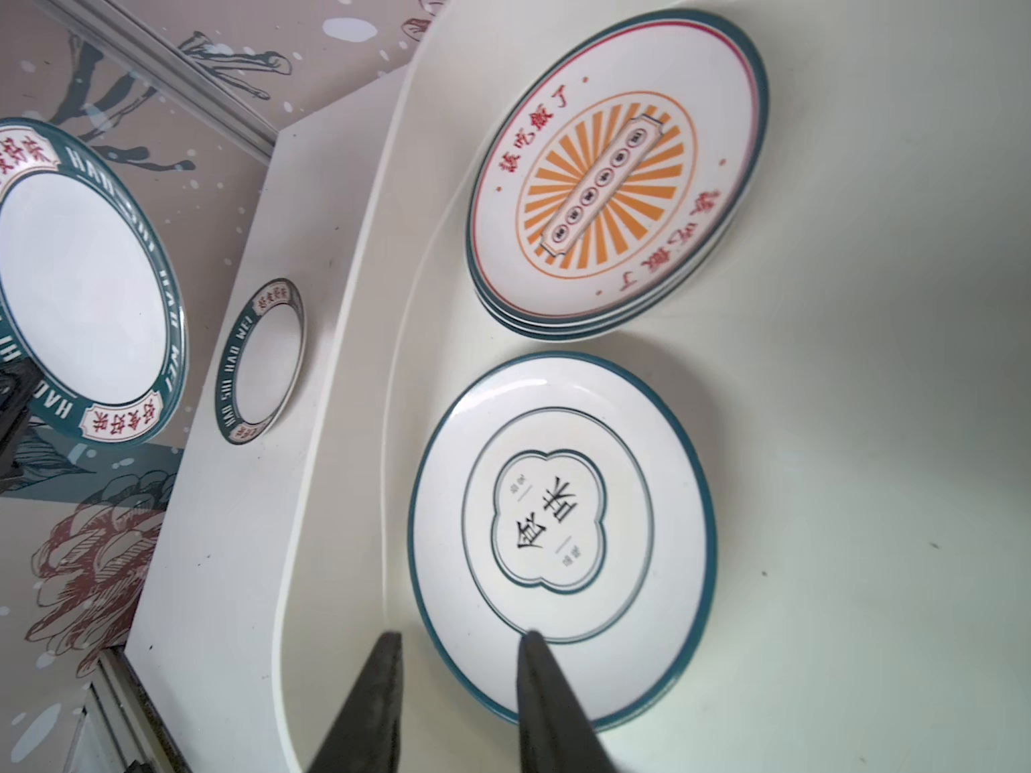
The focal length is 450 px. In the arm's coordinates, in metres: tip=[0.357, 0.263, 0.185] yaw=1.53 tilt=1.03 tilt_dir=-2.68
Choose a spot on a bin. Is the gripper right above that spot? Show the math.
Bin: pixel (861, 417)
Where the gripper would land: (658, 618)
Offset right in the image ~ 0.087 m
Offset up in the image ~ 0.072 m
Image right, in the arm's axes = (cos(yaw), sin(yaw)) = (cos(1.53), sin(1.53)) = (0.041, 0.999)
Image up, in the arm's axes = (-sin(yaw), cos(yaw)) = (-0.999, 0.041)
Move = offset right * image right + offset up * image up = 0.087 * (0.041, 0.999) + 0.072 * (-0.999, 0.041) = (-0.068, 0.090) m
Goal = tip + move = (0.357, 0.263) + (-0.068, 0.090) = (0.289, 0.353) m
Length of the move = sqrt((-0.068)**2 + 0.090**2) = 0.113 m
Lined up (within 0.02 m)? 0.113 >= 0.02, so no
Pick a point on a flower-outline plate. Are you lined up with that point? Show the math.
Flower-outline plate: pixel (562, 536)
Where the gripper would land: (658, 618)
Offset right in the image ~ -0.046 m
Offset up in the image ~ 0.035 m
Image right, in the arm's axes = (cos(yaw), sin(yaw)) = (cos(1.53), sin(1.53)) = (0.041, 0.999)
Image up, in the arm's axes = (-sin(yaw), cos(yaw)) = (-0.999, 0.041)
Move = offset right * image right + offset up * image up = -0.046 * (0.041, 0.999) + 0.035 * (-0.999, 0.041) = (-0.037, -0.045) m
Goal = tip + move = (0.357, 0.263) + (-0.037, -0.045) = (0.320, 0.218) m
Length of the move = sqrt((-0.037)**2 + (-0.045)**2) = 0.058 m
Lined up (within 0.02 m)? 0.058 >= 0.02, so no
